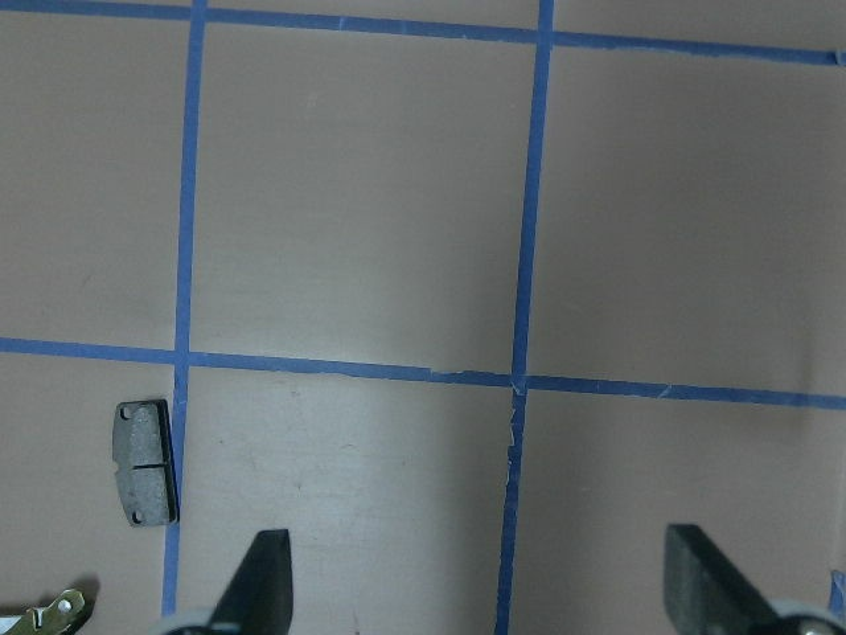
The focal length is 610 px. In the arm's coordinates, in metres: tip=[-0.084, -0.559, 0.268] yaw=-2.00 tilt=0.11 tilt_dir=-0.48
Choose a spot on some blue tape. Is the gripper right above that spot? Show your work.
Blue tape: at (183, 377)
Spot straight below the gripper: (445, 398)
Error right in the picture ≈ -0.186 m
Error up in the picture ≈ 0.018 m
Picture right, in the arm's axes = (cos(yaw), sin(yaw)) = (cos(-2.00), sin(-2.00)) = (-0.416, -0.909)
Picture up, in the arm's axes = (-sin(yaw), cos(yaw)) = (0.909, -0.416)
Move = error right · picture right + error up · picture up = -0.186 · (-0.416, -0.909) + 0.018 · (0.909, -0.416) = (0.094, 0.162) m
New position = tip + move = (-0.084, -0.559) + (0.094, 0.162) = (0.010, -0.397) m
Length of the move = √(0.094² + 0.162²) = 0.187 m
Lined up (within 0.02 m)? 0.187 ≥ 0.02, so no
